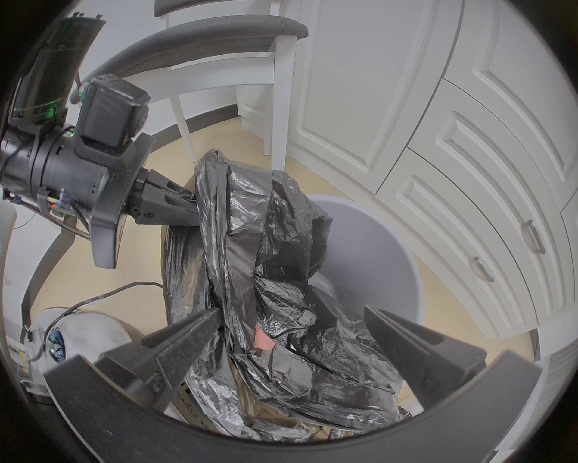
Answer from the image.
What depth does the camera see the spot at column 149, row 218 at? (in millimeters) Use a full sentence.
The spot at column 149, row 218 appears at a camera distance of 93 mm.
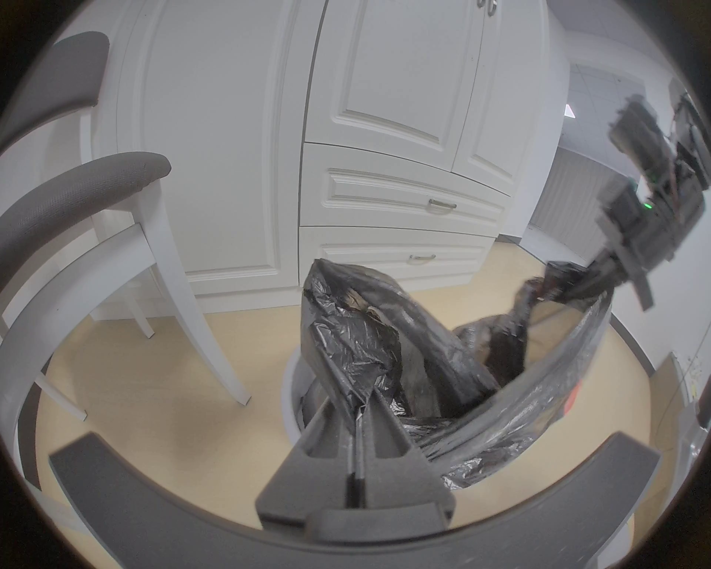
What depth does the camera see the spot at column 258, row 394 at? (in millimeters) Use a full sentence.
The spot at column 258, row 394 appears at a camera distance of 357 mm.
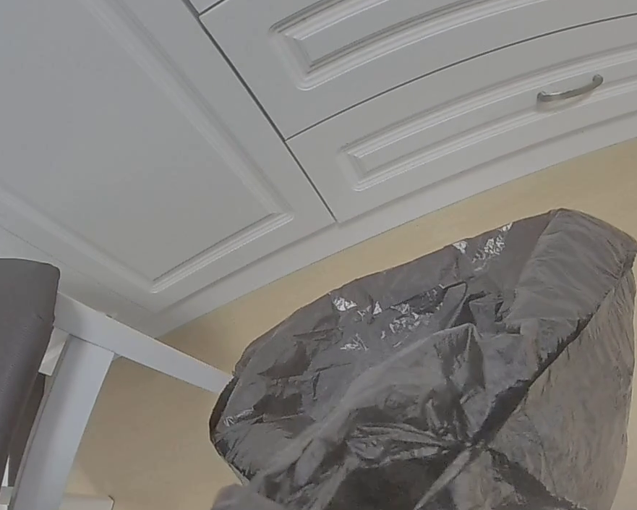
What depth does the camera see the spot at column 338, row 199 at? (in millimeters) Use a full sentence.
The spot at column 338, row 199 appears at a camera distance of 583 mm.
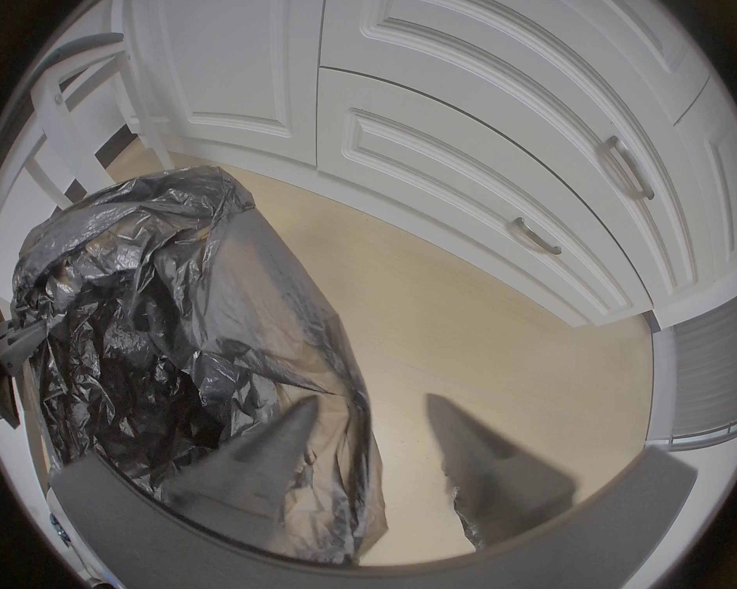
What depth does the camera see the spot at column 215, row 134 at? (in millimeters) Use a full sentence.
The spot at column 215, row 134 appears at a camera distance of 300 mm.
